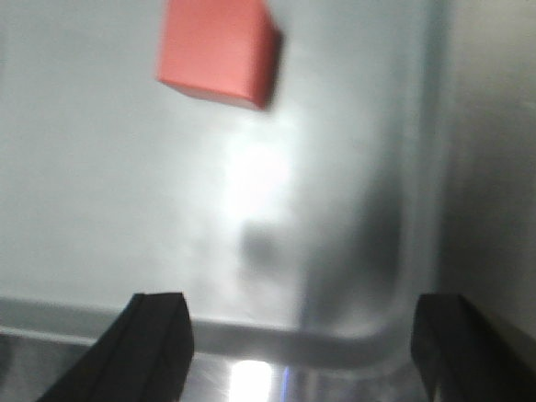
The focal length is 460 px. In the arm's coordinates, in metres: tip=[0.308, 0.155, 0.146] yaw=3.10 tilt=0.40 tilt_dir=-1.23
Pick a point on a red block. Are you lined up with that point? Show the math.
Red block: at (219, 43)
Spot straight below the gripper: (320, 273)
Offset right in the image ≈ -0.036 m
Offset up in the image ≈ 0.089 m
Image right, in the arm's axes = (cos(yaw), sin(yaw)) = (cos(3.10), sin(3.10)) = (-0.999, 0.042)
Image up, in the arm's axes = (-sin(yaw), cos(yaw)) = (-0.042, -0.999)
Move = offset right × image right + offset up × image up = -0.036 × (-0.999, 0.042) + 0.089 × (-0.042, -0.999) = (0.032, -0.090) m
Goal = tip + move = (0.308, 0.155) + (0.032, -0.090) = (0.340, 0.065) m
Length of the move = √(0.032² + (-0.090)²) = 0.096 m
Lined up (within 0.02 m)? 0.096 ≥ 0.02, so no
